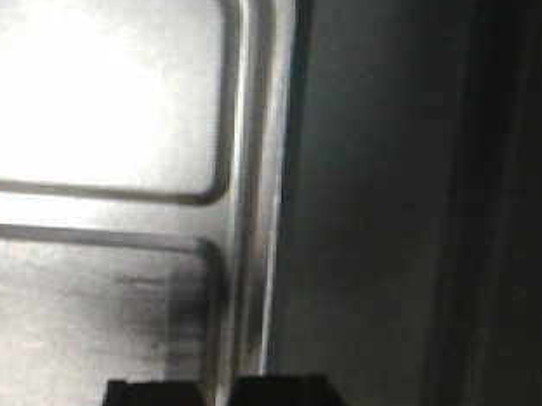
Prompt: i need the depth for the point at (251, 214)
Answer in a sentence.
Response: The camera sees the point at (251, 214) at a depth of 14.9 centimeters.

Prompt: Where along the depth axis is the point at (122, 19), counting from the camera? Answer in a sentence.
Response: The point at (122, 19) is at a depth of 14.0 centimeters.

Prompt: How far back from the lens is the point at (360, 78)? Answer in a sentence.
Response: The point at (360, 78) appears at a camera distance of 14.7 centimeters.

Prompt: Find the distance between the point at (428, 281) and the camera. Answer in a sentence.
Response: The point at (428, 281) has a depth from the camera of 15.4 centimeters.

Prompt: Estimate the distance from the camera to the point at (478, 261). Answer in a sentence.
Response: The camera is separated from the point at (478, 261) by 14.8 centimeters.

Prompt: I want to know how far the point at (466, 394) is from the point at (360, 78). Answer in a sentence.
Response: The point at (466, 394) and the point at (360, 78) sit about 5.9 centimeters from each other.

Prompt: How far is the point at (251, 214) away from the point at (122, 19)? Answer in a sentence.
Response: Measured in 3D, the distance from the point at (251, 214) to the point at (122, 19) is 4.0 centimeters.

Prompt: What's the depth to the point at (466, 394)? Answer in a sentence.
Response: The point at (466, 394) appears at a camera distance of 15.5 centimeters.

